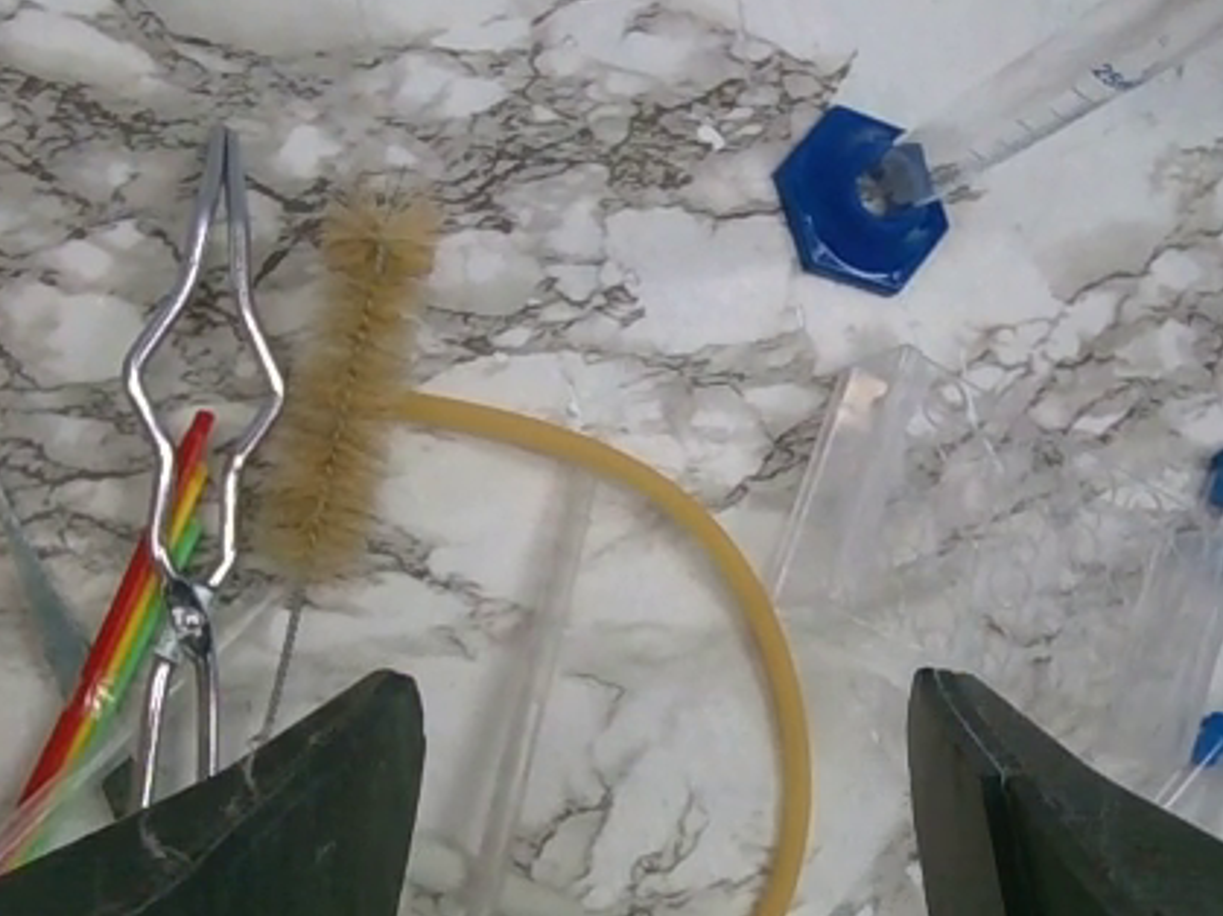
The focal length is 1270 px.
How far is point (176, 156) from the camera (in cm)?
30.1
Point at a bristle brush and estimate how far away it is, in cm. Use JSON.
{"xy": [380, 226], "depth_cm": 29.1}
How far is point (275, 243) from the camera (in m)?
0.309
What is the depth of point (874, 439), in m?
0.375
